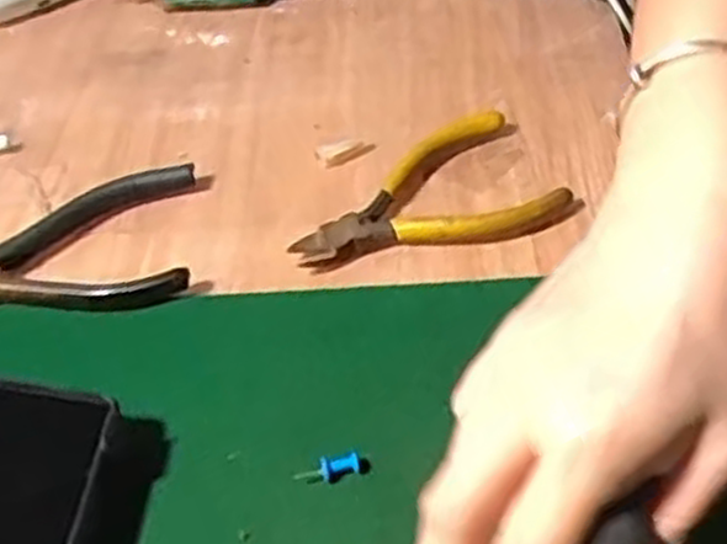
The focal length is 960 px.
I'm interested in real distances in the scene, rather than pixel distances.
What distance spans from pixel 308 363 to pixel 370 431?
0.128 ft

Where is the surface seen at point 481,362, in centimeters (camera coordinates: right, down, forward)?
(3.6, 2.7, 29.0)

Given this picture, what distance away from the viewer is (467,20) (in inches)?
21.22

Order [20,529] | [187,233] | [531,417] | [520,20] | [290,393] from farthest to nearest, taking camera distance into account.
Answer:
1. [520,20]
2. [187,233]
3. [290,393]
4. [20,529]
5. [531,417]

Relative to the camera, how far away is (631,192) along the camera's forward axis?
274 mm

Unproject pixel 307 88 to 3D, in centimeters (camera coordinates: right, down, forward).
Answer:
(-2.9, -9.8, 50.5)

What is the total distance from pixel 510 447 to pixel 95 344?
0.20 m

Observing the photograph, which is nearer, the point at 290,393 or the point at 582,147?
the point at 290,393

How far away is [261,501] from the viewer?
333mm

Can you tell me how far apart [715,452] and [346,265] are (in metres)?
0.20

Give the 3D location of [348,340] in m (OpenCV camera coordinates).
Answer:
(-0.005, 0.026, 0.374)

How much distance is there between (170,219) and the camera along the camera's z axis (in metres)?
0.45

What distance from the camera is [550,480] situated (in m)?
0.24

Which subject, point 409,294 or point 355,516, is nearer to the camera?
point 355,516

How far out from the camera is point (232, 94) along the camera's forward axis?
50.9 cm

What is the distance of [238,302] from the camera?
1.302 feet

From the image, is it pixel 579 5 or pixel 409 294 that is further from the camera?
pixel 579 5

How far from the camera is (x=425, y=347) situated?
1.206 feet

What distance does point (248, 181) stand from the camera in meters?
0.46

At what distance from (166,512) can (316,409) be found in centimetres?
6.2

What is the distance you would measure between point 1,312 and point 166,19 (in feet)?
0.80

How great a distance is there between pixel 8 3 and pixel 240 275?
0.28m

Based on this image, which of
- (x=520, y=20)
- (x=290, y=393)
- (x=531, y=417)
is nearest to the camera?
(x=531, y=417)
